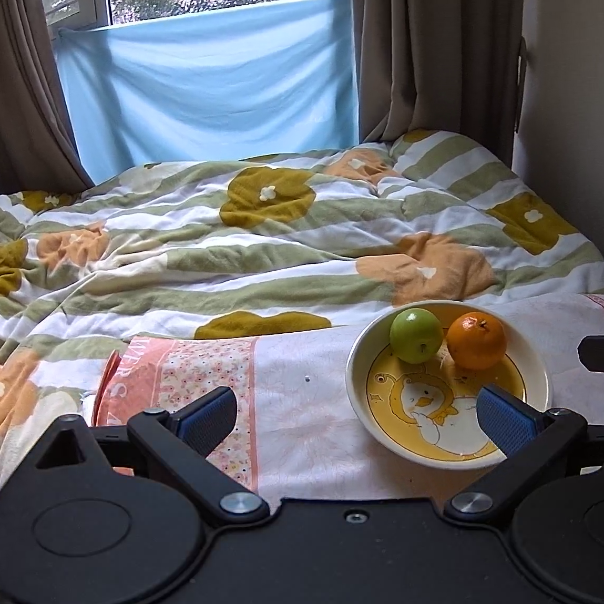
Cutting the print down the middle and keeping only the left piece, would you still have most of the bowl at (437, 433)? no
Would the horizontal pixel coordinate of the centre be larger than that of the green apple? no
